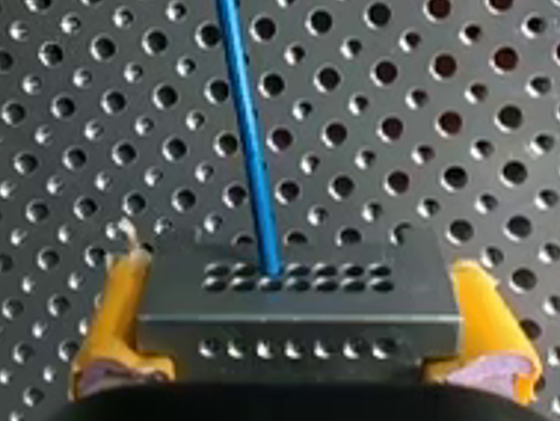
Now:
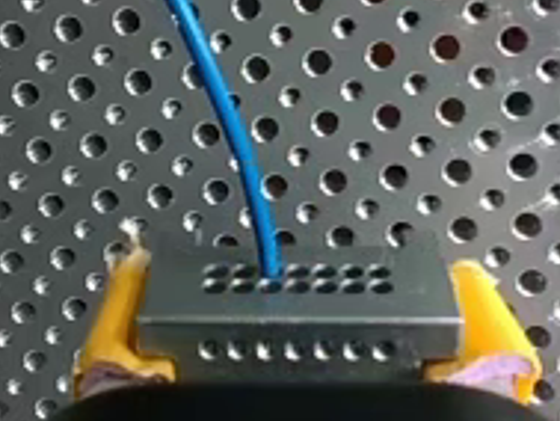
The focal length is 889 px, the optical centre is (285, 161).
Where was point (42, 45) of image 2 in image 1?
[130, 58]
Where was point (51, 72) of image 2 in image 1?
[137, 82]
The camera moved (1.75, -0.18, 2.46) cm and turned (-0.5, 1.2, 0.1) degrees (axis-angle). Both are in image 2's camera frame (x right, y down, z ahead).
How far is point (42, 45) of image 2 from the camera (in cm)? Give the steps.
Match in image 1: (130, 58)
Lens distortion: small
Without the rotation = (130, 58) rotated by (0.5, -1.2, -0.1) degrees = (110, 50)
Shift in x = 110 − 42 = 68 px
Pixels from centre = 110 − 285 = -175 px
Depth = (focal length × move right − pixels from centre × move ahead) ÷ shift = (889 × 1.75 − (-175) × 2.46) ÷ 68 = (1555.75 − (-430.5)) ÷ 68 = 1986.25 ÷ 68 = 29.2 cm
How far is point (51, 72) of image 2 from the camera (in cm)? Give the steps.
Match in image 1: (137, 82)
Lens distortion: small
Without the rotation = (137, 82) rotated by (0.5, -1.2, -0.1) degrees = (118, 74)
Shift in x = 118 − 51 = 67 px
Pixels from centre = 118 − 285 = -167 px
Depth = (focal length × move right − pixels from centre × move ahead) ÷ shift = (889 × 1.75 − (-167) × 2.46) ÷ 67 = (1555.75 − (-410.82)) ÷ 67 = 1966.57 ÷ 67 = 29.4 cm
